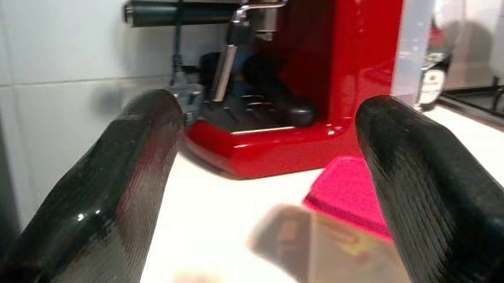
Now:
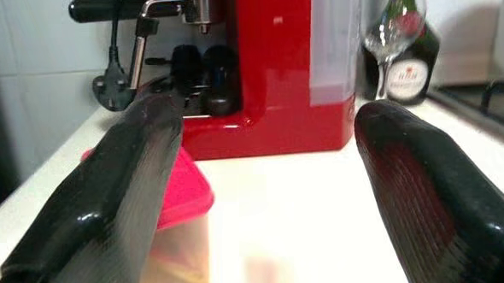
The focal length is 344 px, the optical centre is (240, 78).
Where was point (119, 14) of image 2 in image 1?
[180, 18]
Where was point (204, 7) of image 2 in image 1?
[270, 15]
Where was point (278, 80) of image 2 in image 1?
[365, 89]
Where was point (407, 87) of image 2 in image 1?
[429, 94]
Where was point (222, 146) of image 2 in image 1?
[310, 157]
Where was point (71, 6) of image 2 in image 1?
[127, 8]
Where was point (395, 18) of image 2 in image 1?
hidden
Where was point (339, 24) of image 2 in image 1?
[419, 36]
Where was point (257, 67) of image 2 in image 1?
[348, 77]
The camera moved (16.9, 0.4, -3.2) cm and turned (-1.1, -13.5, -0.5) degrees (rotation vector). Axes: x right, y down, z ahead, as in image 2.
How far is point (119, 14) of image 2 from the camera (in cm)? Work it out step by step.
In image 1: (180, 18)
Lens distortion: small
With the camera's turn undone = (180, 18) rotated by (1.1, 13.5, 0.5) degrees = (262, 12)
Disparity in x = 262 - 119 = 143 px
Pixels from centre = 262 - 240 = 22 px
Depth = (focal length * move right - pixels from centre * move ahead) / disparity = (344 * 16.9 - 22 * (-3.2)) / 143 = (5813.6 - (-70.4)) / 143 = 5884 / 143 = 41.1 cm
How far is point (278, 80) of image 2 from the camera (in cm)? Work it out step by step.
In image 1: (365, 89)
Lens distortion: small
With the camera's turn undone = (365, 89) rotated by (1.1, 13.5, 0.5) degrees = (467, 85)
Disparity in x = 467 - 278 = 189 px
Pixels from centre = 467 - 240 = 227 px
Depth = (focal length * move right - pixels from centre * move ahead) / disparity = (344 * 16.9 - 227 * (-3.2)) / 189 = (5813.6 - (-726.4)) / 189 = 6540 / 189 = 34.6 cm
